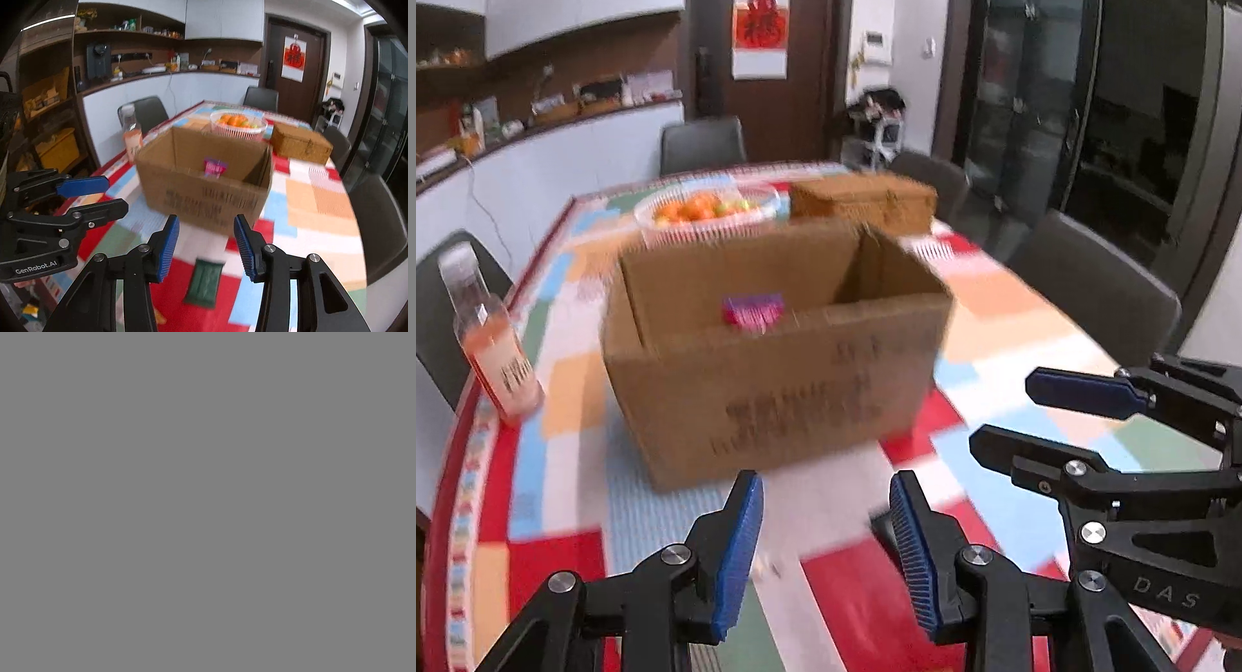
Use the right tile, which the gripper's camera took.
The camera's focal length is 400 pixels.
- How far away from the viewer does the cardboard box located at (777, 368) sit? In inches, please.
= 9.6
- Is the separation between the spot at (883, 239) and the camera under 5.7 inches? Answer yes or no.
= No.
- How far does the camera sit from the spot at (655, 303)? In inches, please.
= 13.3
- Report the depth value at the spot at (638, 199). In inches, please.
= 36.8
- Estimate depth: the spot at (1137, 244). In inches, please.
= 95.5
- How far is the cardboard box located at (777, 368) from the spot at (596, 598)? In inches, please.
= 7.4
